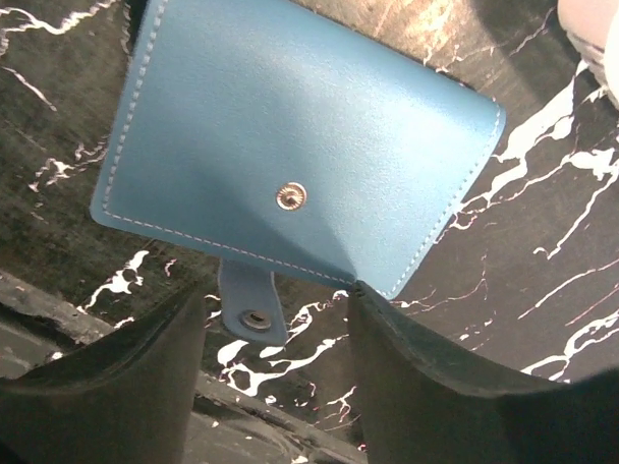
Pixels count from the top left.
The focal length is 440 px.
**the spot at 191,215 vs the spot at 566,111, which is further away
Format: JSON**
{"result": "spot at 566,111"}

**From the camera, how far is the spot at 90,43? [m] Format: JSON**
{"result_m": 0.120}

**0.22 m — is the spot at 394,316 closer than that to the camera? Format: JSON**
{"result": true}

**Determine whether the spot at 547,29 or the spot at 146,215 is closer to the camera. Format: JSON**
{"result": "spot at 146,215"}

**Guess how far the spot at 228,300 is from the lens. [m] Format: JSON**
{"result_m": 0.140}

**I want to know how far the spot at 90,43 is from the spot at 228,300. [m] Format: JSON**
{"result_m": 0.086}

